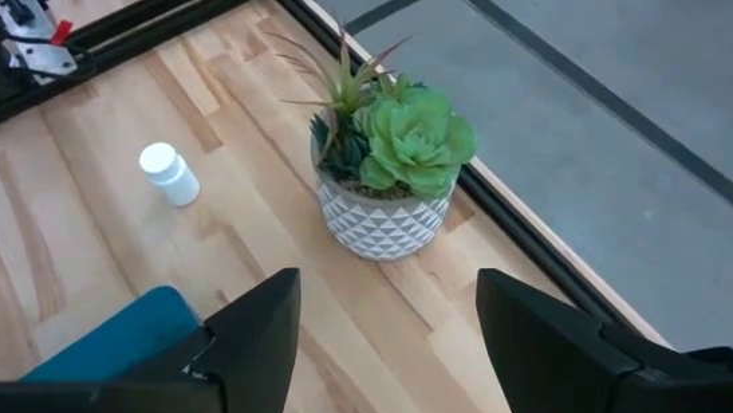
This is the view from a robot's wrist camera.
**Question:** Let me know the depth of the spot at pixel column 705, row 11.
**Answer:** Depth: 1.854 m.

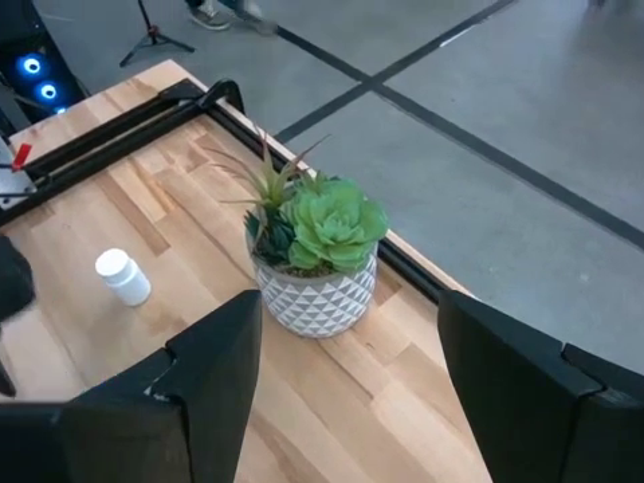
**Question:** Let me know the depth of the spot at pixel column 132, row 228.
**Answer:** Depth: 0.602 m.

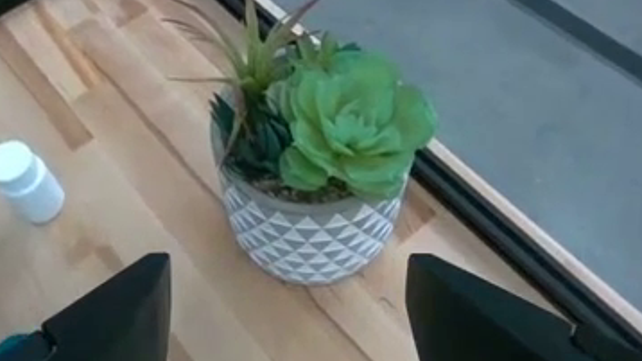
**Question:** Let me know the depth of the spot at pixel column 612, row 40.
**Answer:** Depth: 1.726 m.

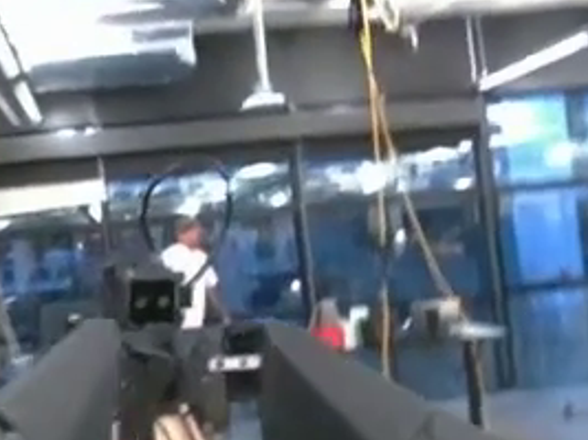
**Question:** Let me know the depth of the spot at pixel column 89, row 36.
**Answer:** Depth: 4.177 m.

